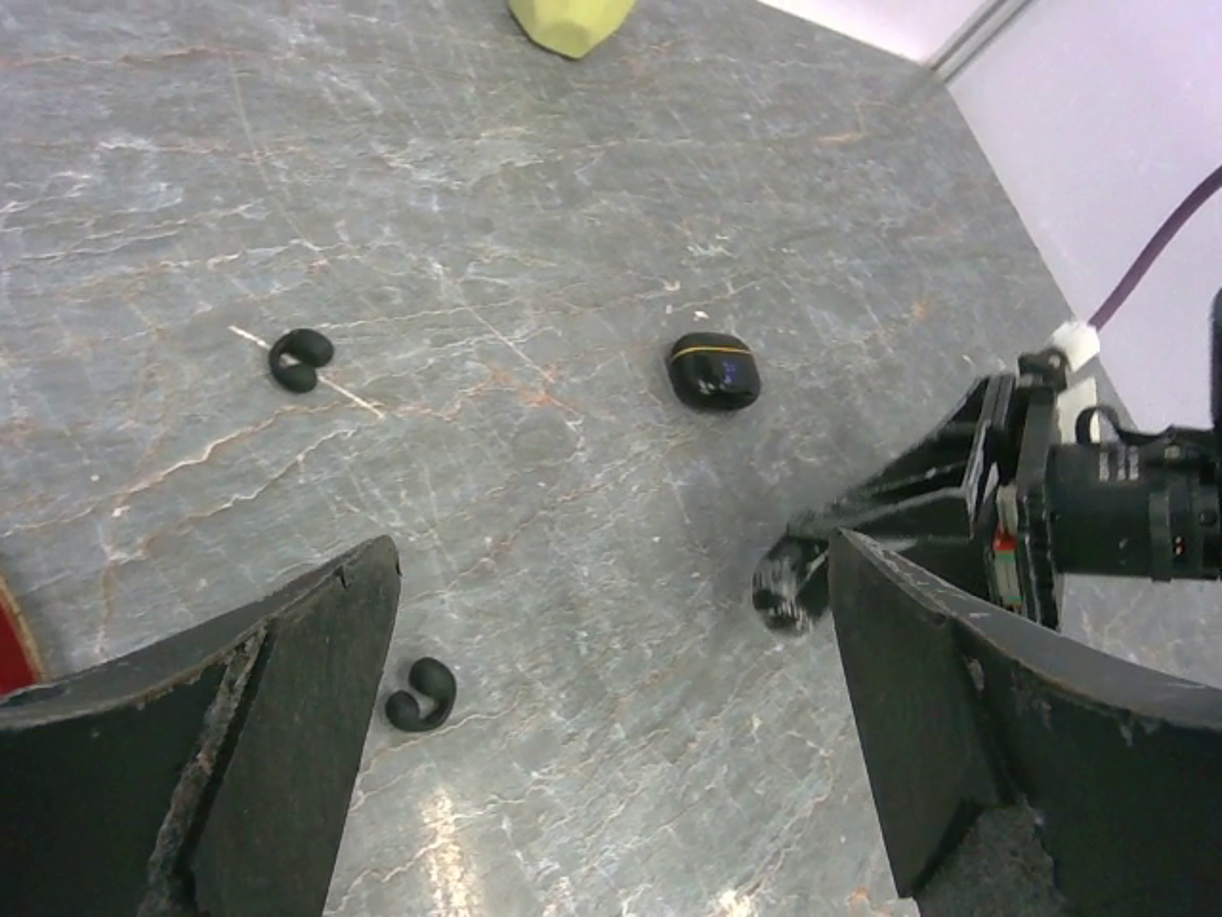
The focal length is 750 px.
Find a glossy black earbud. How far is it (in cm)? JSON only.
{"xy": [430, 679], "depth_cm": 27.1}
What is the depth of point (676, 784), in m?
0.315
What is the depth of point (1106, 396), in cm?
70.8
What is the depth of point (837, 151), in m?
0.630
